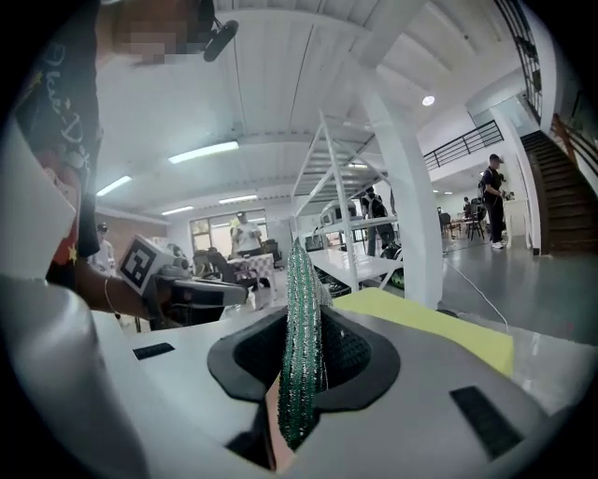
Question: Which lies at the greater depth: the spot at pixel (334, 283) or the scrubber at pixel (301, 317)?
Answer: spot at pixel (334, 283)

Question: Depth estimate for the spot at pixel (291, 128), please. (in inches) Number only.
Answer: 84.1

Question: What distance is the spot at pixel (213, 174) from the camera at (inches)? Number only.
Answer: 118.2

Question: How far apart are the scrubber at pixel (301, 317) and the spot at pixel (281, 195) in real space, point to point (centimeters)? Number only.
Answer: 525.7

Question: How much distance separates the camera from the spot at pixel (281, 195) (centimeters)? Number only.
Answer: 501.4

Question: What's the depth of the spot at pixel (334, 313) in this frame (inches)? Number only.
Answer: 3.4

